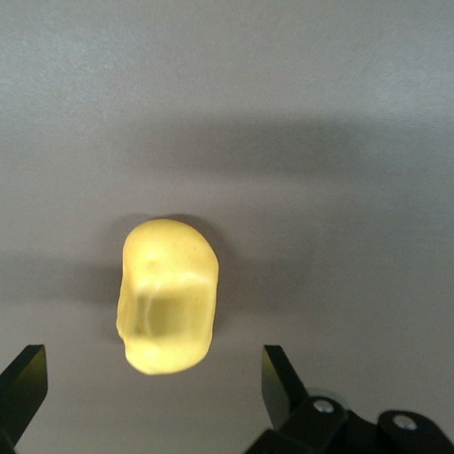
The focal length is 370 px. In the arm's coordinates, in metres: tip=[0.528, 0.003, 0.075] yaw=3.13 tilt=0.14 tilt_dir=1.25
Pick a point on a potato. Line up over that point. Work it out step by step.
Potato: at (166, 294)
Where the gripper would land: (158, 349)
Gap right in the image ≈ 0.005 m
Gap up in the image ≈ 0.029 m
Image right, in the arm's axes = (cos(yaw), sin(yaw)) = (cos(3.13), sin(3.13)) = (-1.000, 0.012)
Image up, in the arm's axes = (-sin(yaw), cos(yaw)) = (-0.012, -1.000)
Move = gap right * image right + gap up * image up = 0.005 * (-1.000, 0.012) + 0.029 * (-0.012, -1.000) = (-0.005, -0.029) m
Target = tip + move = (0.528, 0.003) + (-0.005, -0.029) = (0.523, -0.026) m
Length of the move = sqrt((-0.005)^2 + (-0.029)^2) = 0.029 m
Lined up before moving (within 0.02 m)? 0.029 >= 0.02, so no
